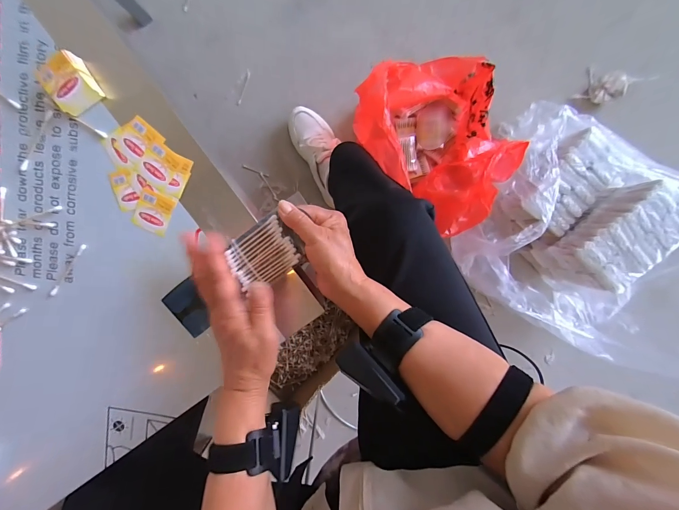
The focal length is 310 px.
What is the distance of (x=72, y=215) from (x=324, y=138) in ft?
1.607

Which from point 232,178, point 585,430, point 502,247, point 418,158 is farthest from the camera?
point 232,178

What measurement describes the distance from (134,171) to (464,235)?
588 millimetres

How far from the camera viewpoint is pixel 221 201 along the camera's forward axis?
339 millimetres

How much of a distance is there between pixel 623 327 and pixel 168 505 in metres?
0.870

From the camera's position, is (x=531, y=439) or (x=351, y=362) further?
(x=351, y=362)

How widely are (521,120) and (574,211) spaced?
0.878 ft

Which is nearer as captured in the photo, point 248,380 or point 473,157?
point 248,380

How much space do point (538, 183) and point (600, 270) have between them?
0.193 metres

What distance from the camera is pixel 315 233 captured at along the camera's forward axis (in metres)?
0.308

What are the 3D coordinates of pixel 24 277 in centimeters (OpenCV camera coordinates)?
(-36.5, 2.6, 35.4)

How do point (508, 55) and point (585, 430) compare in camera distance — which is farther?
point (508, 55)

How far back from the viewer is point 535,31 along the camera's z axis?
719mm

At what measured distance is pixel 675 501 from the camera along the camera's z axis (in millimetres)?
157

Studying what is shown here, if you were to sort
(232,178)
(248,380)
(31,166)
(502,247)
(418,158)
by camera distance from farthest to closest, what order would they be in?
(232,178) → (418,158) → (502,247) → (31,166) → (248,380)

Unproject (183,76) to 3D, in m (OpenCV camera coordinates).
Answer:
(-0.379, -0.434, 0.745)

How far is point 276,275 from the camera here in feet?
1.137

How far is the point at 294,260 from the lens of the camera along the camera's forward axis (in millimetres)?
342

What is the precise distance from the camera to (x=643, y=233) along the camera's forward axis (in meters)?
0.554

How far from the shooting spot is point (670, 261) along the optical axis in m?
0.656

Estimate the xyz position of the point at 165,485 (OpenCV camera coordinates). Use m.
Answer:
(-0.215, 0.285, 0.377)

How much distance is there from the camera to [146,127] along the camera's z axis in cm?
33.1

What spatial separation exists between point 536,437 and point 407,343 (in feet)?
0.369
